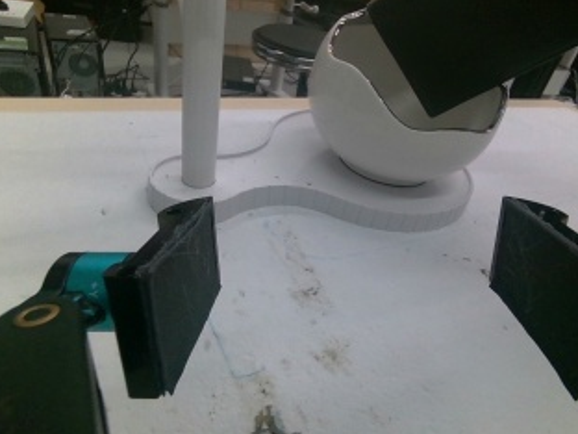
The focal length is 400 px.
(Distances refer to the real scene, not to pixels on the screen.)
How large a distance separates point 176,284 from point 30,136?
0.870 ft

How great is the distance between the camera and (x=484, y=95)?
0.886ft

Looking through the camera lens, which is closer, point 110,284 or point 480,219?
point 110,284

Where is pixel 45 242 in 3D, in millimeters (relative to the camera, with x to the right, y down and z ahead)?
(-122, 13, 211)

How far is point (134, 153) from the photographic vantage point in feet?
0.956

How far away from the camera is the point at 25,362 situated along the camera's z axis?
5.9cm

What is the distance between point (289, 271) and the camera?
0.721ft

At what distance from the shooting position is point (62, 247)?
21.0cm

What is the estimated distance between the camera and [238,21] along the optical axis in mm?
1789

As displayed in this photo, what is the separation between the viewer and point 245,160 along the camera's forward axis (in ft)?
0.929

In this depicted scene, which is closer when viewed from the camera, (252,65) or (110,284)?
(110,284)

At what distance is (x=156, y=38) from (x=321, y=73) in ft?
5.229

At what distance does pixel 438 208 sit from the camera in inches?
10.79

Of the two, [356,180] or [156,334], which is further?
[356,180]

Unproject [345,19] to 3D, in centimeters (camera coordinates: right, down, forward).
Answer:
(3.8, -13.3, 26.8)

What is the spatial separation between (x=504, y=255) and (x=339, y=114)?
172 millimetres

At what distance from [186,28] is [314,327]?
15.9cm
